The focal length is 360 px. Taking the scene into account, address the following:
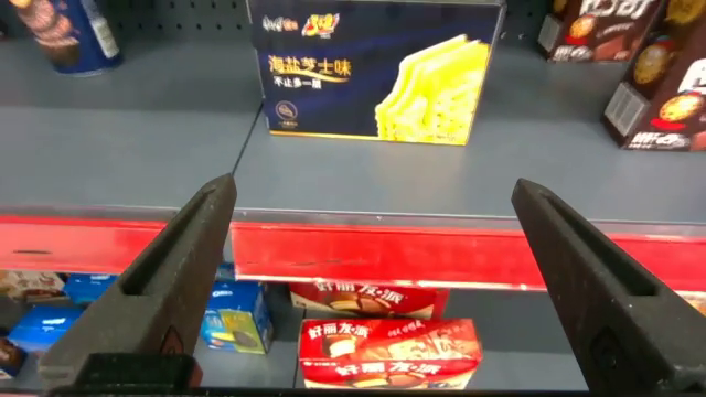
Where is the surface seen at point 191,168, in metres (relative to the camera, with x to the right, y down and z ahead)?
(-0.124, -0.023, 0.279)

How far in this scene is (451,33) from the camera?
0.804ft

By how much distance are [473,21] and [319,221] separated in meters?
0.167

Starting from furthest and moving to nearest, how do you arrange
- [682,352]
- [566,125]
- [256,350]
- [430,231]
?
1. [256,350]
2. [566,125]
3. [430,231]
4. [682,352]

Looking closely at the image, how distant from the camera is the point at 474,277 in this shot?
24.5 cm

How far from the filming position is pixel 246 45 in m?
0.444

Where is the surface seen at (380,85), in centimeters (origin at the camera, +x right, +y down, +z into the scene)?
(2.1, -8.4, 27.3)

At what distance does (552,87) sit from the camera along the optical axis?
14.99 inches

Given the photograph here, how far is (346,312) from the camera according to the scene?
622 millimetres

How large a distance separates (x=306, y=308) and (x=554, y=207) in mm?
583

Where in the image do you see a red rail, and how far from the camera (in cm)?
(375, 251), 24.3 cm

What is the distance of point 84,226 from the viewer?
24.5 cm

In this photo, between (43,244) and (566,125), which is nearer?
(43,244)

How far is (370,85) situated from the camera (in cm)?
27.3

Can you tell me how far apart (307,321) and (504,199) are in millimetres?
363

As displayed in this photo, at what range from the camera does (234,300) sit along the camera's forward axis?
51.8cm

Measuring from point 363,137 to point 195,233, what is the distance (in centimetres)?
22.6

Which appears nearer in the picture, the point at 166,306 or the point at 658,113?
the point at 166,306
